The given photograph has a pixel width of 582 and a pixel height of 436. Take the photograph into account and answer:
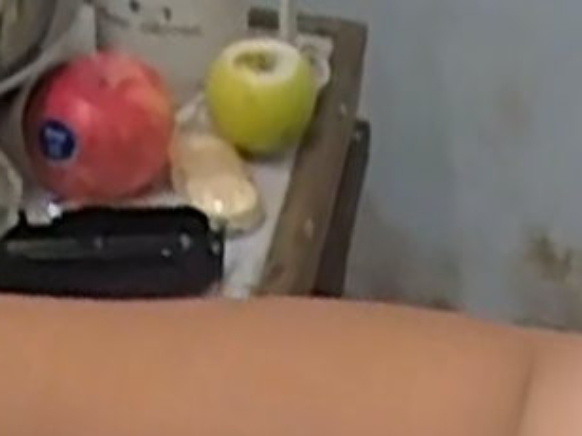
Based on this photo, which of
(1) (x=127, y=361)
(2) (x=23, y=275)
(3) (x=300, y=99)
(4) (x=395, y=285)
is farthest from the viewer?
(4) (x=395, y=285)

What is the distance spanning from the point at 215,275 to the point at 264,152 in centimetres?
11.3

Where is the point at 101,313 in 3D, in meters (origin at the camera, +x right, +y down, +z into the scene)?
(-0.042, 0.021, 0.321)

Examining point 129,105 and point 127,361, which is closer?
point 127,361

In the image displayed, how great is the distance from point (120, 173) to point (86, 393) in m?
0.395

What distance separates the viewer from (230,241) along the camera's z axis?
67.0 centimetres

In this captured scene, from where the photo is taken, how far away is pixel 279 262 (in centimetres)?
67.0

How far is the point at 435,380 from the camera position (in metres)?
0.340

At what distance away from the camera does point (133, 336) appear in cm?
32.0

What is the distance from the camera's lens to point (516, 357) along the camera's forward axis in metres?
0.352

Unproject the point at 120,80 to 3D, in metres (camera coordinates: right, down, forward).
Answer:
(-0.081, -0.066, 0.686)

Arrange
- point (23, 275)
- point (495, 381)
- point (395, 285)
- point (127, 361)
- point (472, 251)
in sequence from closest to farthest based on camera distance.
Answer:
point (127, 361) → point (495, 381) → point (23, 275) → point (472, 251) → point (395, 285)

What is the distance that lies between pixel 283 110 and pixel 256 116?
0.014 m

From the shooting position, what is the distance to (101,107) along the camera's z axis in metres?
0.675

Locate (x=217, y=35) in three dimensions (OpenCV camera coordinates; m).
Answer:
(-0.040, -0.098, 0.769)

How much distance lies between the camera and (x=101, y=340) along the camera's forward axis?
313 millimetres

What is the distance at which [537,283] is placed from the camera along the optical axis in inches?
57.11

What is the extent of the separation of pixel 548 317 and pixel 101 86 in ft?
2.922

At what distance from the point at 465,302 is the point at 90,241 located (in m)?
0.853

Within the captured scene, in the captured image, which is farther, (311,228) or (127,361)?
(311,228)

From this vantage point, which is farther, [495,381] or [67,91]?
[67,91]

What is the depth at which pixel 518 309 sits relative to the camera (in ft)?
4.838

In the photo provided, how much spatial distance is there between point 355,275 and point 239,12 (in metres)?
0.800
